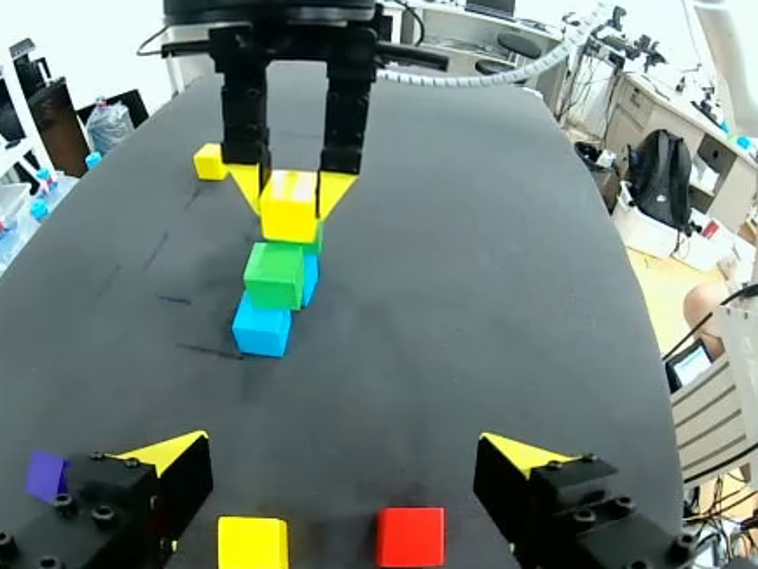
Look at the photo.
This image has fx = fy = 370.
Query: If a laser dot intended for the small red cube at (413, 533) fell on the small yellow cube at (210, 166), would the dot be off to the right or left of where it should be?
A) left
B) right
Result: A) left
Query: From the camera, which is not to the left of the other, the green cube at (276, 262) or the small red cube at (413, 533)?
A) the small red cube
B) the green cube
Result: A) the small red cube
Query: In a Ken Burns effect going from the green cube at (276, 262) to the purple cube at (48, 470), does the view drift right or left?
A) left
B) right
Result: A) left
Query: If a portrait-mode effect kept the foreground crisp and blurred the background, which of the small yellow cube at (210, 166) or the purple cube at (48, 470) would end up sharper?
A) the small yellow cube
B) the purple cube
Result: B) the purple cube
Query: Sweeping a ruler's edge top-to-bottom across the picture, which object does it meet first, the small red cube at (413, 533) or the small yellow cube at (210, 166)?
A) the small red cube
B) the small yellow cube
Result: B) the small yellow cube
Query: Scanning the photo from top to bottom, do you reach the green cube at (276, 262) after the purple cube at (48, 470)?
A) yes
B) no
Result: B) no
